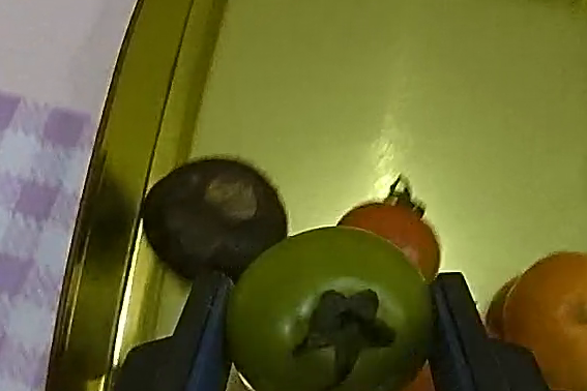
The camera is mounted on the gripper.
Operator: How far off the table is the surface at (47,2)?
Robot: 0 millimetres.
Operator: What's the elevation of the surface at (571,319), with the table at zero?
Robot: 31 millimetres.
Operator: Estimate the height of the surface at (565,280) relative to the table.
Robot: 29 millimetres.
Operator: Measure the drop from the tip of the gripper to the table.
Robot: 53 millimetres.
